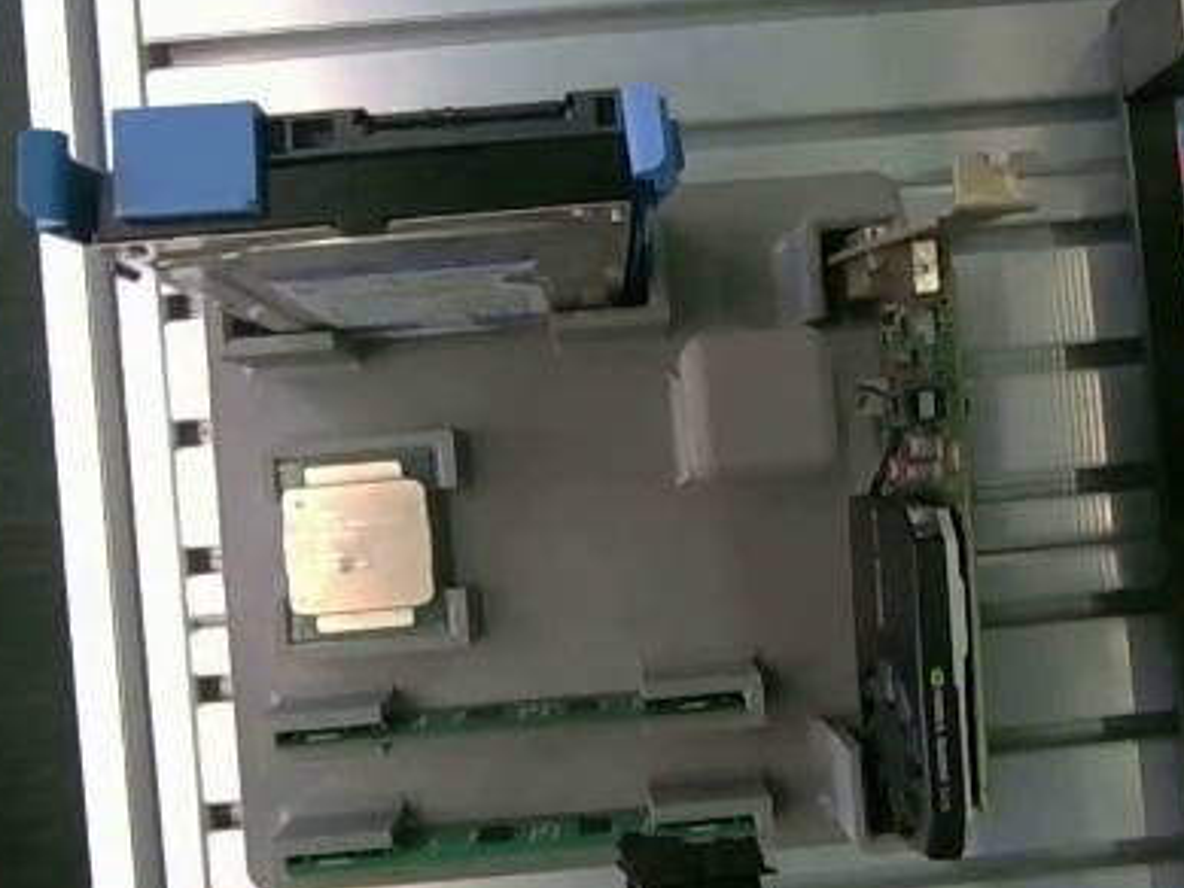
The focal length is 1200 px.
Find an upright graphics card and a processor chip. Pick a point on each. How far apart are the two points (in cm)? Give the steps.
Upright graphics card: at (917, 640), depth ≈ 29.8 cm
Processor chip: at (366, 548), depth ≈ 35.2 cm
Difference across the image ≈ 15.0 cm
Depth difference = 35.2 - 29.8 = 5.4 cm
Distance = sqrt(difference across the image^2 + depth difference^2) = sqrt(15.0^2 + 5.4^2) = 15.9 cm
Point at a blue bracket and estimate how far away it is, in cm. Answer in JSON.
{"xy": [378, 211], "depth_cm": 22.2}
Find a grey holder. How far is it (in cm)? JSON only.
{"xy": [759, 427], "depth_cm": 23.3}
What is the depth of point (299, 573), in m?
0.352
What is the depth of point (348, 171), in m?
0.221
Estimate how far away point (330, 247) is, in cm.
23.2
